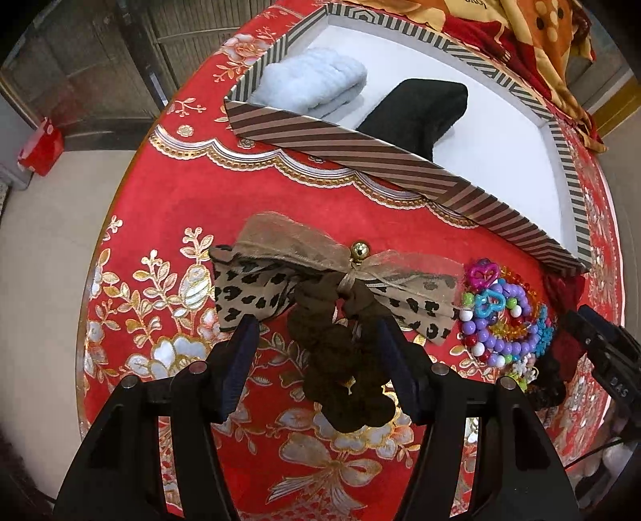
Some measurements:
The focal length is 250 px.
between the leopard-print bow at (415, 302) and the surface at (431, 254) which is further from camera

The surface at (431, 254).

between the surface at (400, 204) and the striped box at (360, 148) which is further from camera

The surface at (400, 204).

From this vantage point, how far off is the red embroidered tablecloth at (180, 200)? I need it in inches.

Approximately 5.4 in.

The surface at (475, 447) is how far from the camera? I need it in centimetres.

Approximately 12.1 cm.

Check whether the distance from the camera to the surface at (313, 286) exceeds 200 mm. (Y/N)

N.

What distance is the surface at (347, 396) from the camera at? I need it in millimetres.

Approximately 106 mm.

